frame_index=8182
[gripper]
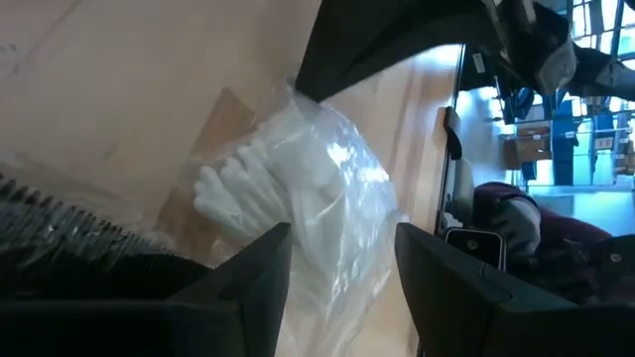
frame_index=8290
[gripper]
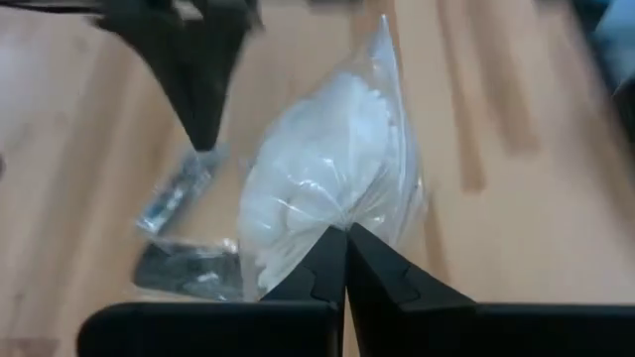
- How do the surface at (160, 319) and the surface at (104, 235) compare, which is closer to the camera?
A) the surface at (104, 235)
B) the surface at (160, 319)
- B) the surface at (160, 319)
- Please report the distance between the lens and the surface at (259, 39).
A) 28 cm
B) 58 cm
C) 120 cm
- A) 28 cm
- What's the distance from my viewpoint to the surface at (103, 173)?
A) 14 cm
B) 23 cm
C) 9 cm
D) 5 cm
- B) 23 cm
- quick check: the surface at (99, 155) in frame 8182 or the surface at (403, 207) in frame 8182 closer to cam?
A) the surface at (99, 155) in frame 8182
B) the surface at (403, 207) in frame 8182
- A) the surface at (99, 155) in frame 8182
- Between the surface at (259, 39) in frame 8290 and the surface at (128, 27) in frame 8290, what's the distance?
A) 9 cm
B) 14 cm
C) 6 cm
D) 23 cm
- B) 14 cm
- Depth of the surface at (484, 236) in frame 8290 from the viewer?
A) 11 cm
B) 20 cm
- B) 20 cm
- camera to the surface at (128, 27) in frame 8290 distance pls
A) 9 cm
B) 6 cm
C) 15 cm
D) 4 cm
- C) 15 cm
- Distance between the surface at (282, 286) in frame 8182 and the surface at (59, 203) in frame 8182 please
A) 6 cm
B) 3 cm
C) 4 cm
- A) 6 cm
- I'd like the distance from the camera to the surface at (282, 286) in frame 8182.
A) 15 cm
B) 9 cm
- B) 9 cm
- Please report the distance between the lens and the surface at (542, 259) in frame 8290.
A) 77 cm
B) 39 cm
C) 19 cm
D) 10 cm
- C) 19 cm
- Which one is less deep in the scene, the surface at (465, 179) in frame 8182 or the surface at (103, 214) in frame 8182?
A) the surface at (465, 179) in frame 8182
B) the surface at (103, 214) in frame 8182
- B) the surface at (103, 214) in frame 8182
